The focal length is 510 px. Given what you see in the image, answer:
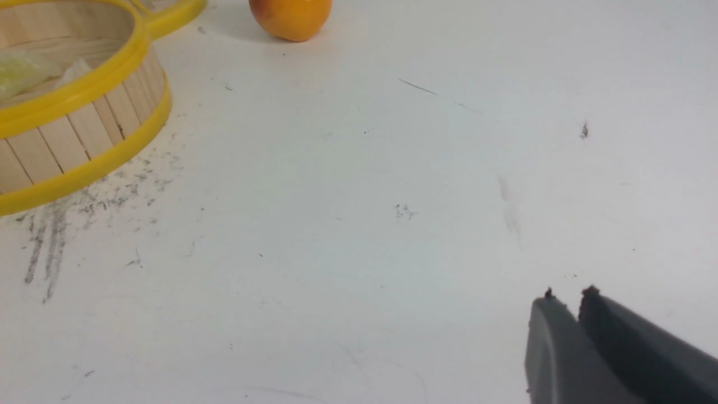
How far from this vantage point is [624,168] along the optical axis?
1.097ft

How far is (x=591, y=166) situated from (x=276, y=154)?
217mm

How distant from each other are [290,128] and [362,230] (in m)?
0.129

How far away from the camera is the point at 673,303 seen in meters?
0.257

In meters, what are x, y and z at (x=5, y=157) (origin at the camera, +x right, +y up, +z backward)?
(-0.226, 0.034, -0.315)

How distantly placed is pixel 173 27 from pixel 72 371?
0.397 meters

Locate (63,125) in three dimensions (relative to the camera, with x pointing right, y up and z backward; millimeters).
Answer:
(-196, 55, -328)

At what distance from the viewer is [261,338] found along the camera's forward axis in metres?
0.256

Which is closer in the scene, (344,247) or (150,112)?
(344,247)

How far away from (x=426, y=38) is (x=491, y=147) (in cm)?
18.3

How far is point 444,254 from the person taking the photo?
0.951ft

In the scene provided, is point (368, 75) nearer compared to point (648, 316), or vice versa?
point (648, 316)

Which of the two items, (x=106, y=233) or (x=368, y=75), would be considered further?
(x=368, y=75)

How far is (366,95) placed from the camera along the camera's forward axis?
0.423 meters

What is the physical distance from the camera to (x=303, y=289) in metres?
0.277

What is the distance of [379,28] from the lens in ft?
1.689

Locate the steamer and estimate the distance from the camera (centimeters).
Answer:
(83, 129), 34.0 centimeters

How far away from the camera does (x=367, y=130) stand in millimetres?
385
